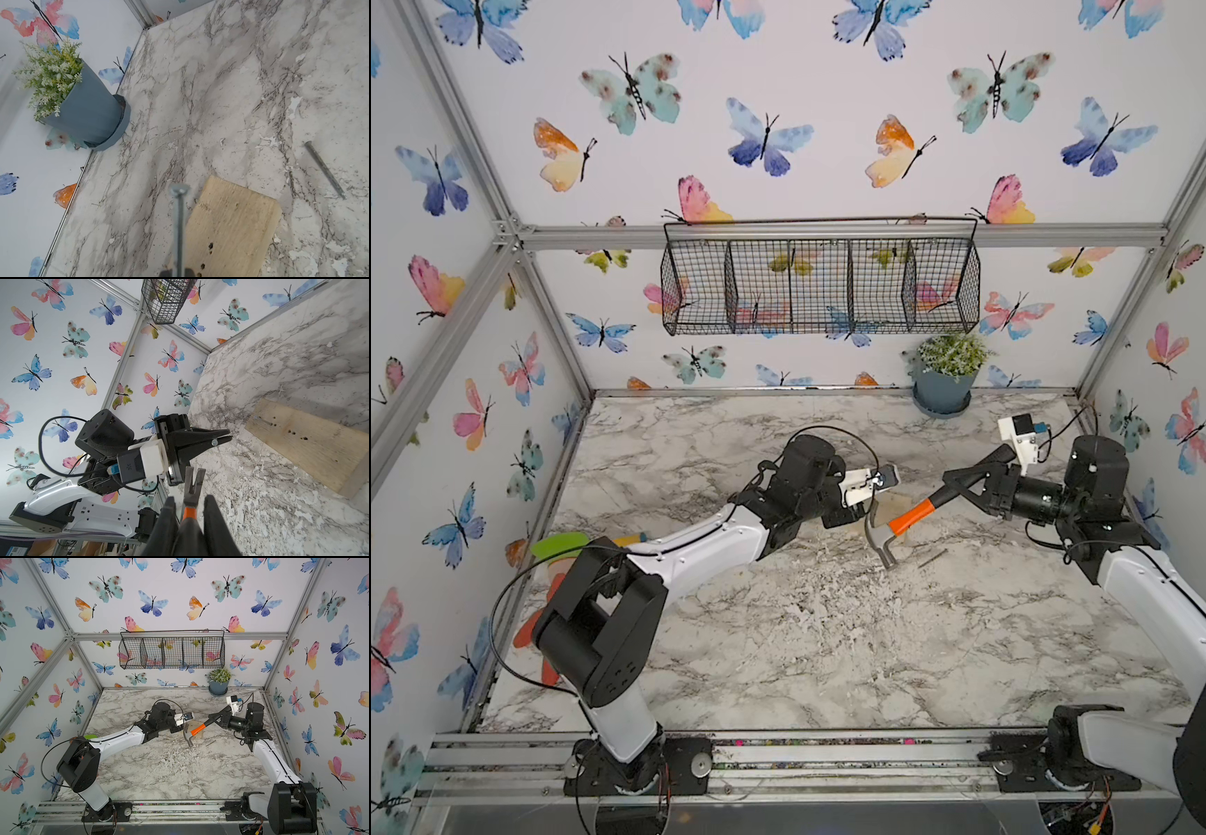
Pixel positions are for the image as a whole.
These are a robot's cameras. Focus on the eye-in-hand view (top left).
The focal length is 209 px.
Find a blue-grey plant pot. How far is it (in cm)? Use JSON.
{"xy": [84, 113], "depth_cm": 38.2}
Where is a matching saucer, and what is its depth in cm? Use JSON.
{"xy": [117, 132], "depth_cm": 43.1}
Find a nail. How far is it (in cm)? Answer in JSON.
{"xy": [179, 228], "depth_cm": 8.2}
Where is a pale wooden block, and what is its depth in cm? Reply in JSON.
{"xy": [232, 228], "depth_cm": 21.8}
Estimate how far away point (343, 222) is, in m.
0.204
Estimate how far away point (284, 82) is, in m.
0.300
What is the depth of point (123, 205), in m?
0.364
